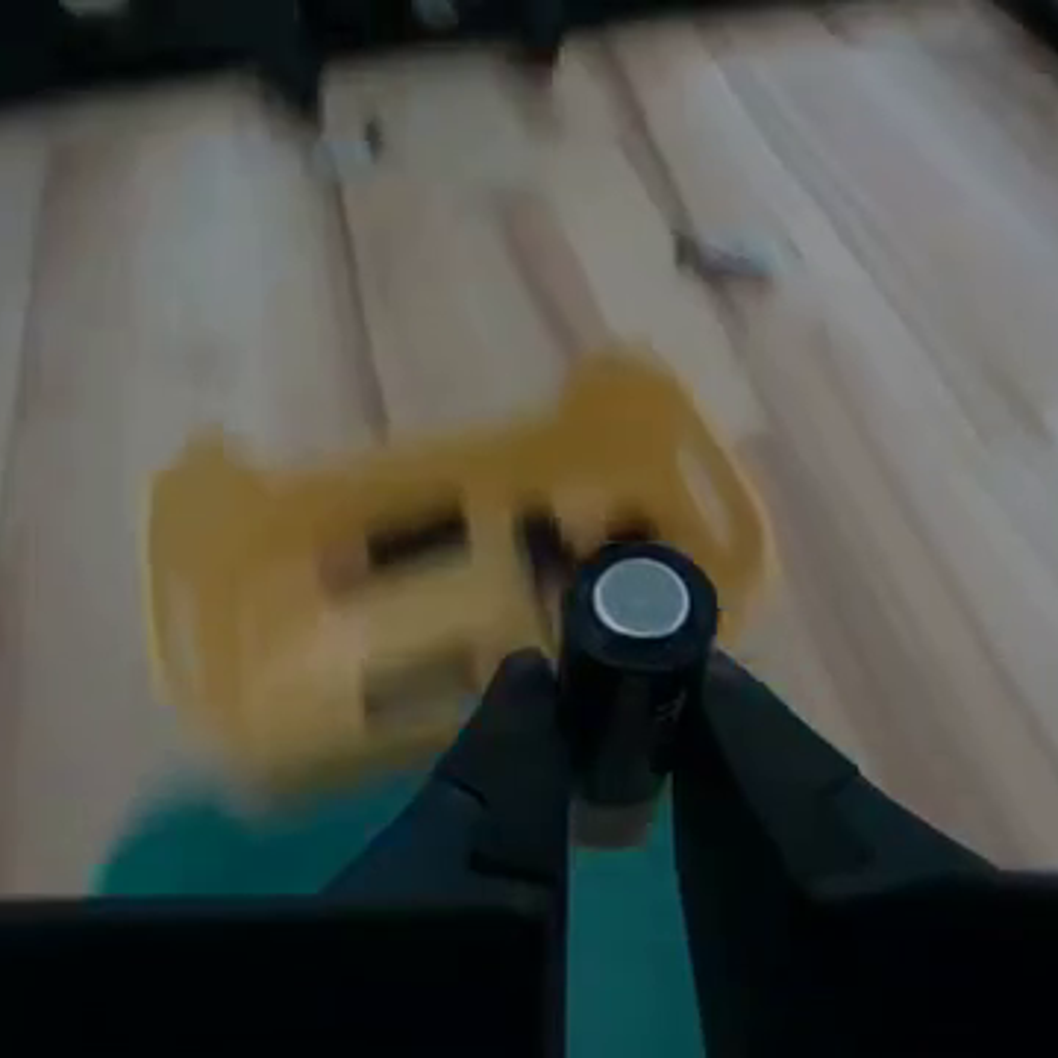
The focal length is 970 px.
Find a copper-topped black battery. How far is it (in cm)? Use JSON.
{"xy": [639, 601], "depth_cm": 8.3}
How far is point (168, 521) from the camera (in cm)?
25.9
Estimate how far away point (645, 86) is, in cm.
49.1
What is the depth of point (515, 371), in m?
0.365
